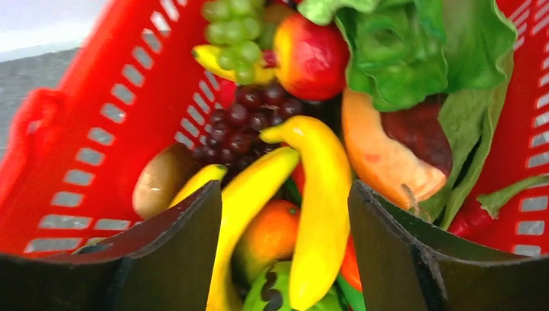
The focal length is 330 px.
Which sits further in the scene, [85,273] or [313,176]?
[313,176]

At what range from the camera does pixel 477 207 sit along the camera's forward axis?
0.231m

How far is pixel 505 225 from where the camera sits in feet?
0.724

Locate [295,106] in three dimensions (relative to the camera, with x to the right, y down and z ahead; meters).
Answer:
(0.019, -0.044, 0.297)

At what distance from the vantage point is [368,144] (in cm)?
23.6

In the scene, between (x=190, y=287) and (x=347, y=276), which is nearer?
(x=190, y=287)

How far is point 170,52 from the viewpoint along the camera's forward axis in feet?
0.886

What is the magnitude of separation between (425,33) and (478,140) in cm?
8.9

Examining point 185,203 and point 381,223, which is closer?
point 381,223

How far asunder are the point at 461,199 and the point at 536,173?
49 millimetres

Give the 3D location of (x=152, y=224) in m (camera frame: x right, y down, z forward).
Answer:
(-0.035, 0.020, 0.096)

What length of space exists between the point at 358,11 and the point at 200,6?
14.1cm

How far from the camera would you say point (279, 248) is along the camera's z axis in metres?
0.267

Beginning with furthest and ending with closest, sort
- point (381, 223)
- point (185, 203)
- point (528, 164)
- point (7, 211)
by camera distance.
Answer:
point (528, 164) → point (7, 211) → point (185, 203) → point (381, 223)

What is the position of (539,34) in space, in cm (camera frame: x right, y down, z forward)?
(21.8, -10.0, 25.9)

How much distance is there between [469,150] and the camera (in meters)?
0.230

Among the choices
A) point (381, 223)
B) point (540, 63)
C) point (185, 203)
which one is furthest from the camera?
point (540, 63)

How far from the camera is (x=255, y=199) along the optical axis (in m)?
0.254

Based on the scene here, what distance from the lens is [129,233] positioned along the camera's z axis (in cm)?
9.0

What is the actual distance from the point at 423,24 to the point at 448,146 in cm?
8.3

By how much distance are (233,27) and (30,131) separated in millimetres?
155

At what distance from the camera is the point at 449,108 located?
0.245 metres

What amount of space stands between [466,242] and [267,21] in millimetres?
268
